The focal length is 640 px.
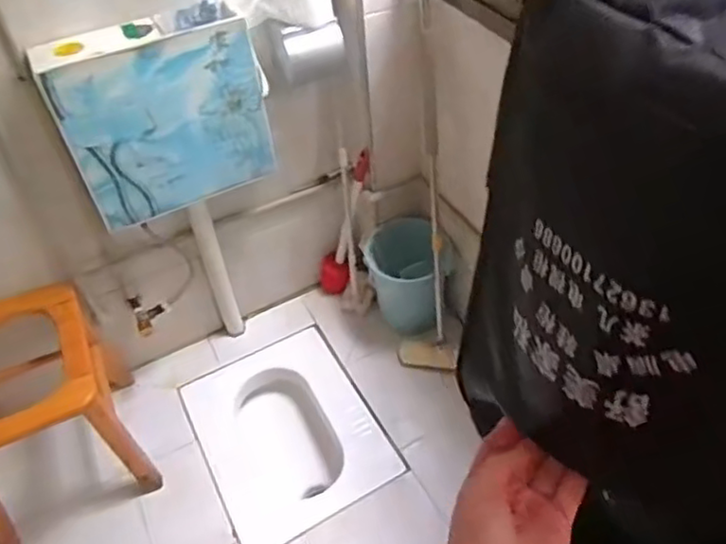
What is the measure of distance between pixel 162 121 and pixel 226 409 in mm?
767

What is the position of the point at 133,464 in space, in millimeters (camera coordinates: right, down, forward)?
(-483, 403, 1425)

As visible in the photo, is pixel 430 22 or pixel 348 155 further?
pixel 348 155

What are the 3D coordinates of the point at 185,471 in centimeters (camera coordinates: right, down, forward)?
(-41.1, 46.0, 155.7)

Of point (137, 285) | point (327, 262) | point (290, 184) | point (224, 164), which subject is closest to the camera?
point (224, 164)

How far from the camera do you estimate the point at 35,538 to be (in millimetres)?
1471

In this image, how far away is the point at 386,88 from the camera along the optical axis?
1399 millimetres

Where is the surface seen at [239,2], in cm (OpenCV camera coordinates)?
(-23.6, -52.2, 121.9)

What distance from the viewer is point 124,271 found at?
1.487 meters

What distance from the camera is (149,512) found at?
1509mm

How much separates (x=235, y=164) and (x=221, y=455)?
71.8cm

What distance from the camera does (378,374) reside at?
5.477 ft

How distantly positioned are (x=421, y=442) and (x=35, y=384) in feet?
2.896

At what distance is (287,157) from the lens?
165.0 centimetres

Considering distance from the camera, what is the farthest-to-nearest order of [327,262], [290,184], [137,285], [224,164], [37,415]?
[327,262] → [290,184] → [137,285] → [224,164] → [37,415]

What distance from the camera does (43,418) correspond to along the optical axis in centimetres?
123.4

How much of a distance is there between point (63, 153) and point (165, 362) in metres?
0.593

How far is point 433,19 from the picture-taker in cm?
129.1

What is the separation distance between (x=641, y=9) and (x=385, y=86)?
1.107m

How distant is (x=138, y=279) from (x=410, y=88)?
30.01 inches

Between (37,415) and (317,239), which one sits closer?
(37,415)

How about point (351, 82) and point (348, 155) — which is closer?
point (351, 82)

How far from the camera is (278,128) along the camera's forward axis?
5.239 feet
